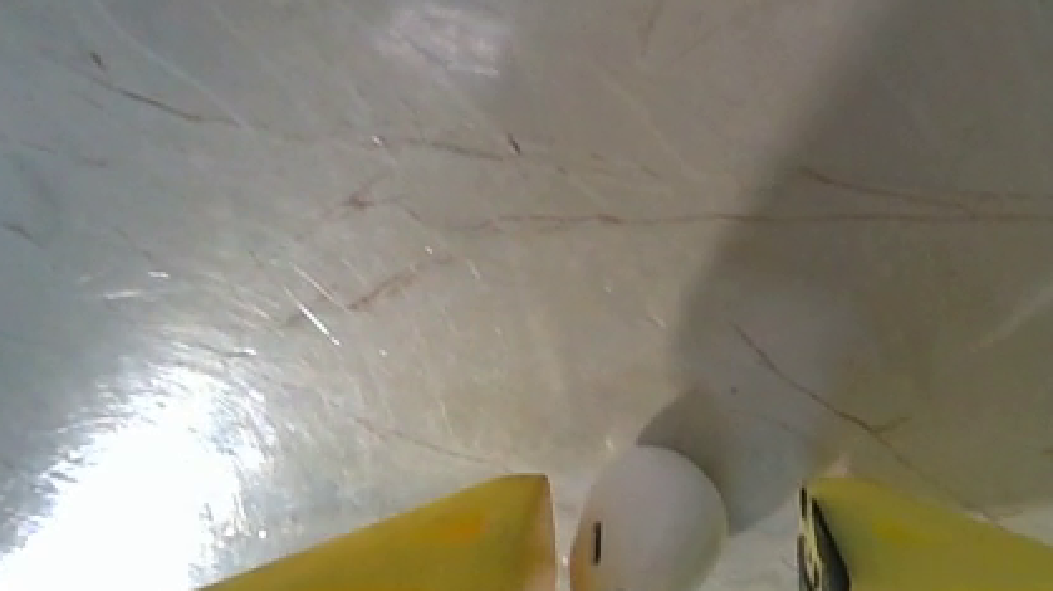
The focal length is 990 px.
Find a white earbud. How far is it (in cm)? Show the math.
Position in the image: (652, 529)
Edges: (581, 515), (704, 577)
Span in pixels = sqrt((704 - 581)^2 + (577 - 515)^2) = 138 px
True span ≈ 1.3 cm
Depth = focal length * true span / span in pixels = 990 * 1.3 / 138 = 9.3 cm
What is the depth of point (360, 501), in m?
0.109
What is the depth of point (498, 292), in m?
0.088
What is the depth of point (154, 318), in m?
0.100
